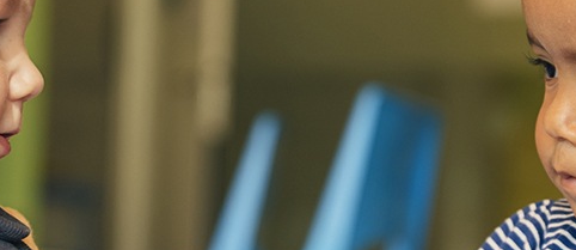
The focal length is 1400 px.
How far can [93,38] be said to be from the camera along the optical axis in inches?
170

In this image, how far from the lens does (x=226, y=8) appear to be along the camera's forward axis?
458 centimetres

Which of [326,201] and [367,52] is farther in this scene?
[367,52]

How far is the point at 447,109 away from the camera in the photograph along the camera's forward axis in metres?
4.59

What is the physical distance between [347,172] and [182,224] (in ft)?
6.85

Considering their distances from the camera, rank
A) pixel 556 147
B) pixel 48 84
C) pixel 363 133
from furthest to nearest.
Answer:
1. pixel 48 84
2. pixel 363 133
3. pixel 556 147

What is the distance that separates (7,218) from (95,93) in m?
3.60

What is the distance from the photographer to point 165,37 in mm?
4517

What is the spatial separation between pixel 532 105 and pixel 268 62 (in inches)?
34.7

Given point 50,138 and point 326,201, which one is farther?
point 50,138

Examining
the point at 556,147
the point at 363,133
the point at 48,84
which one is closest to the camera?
the point at 556,147

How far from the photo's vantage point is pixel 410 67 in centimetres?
461

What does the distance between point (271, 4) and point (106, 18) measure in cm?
59

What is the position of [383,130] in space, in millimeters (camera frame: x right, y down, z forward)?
(179, 11, 2630)

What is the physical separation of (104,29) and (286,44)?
0.63m

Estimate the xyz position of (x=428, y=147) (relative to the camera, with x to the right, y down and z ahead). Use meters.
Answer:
(0.29, 0.05, 2.85)

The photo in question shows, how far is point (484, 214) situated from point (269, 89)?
0.82m

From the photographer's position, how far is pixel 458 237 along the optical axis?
457 cm

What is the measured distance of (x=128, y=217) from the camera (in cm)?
452

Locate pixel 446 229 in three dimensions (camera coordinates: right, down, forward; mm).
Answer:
(520, 341, 4582)

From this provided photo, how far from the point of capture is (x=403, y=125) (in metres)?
2.74

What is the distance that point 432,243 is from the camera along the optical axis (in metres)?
4.58

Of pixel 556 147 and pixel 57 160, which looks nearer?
pixel 556 147
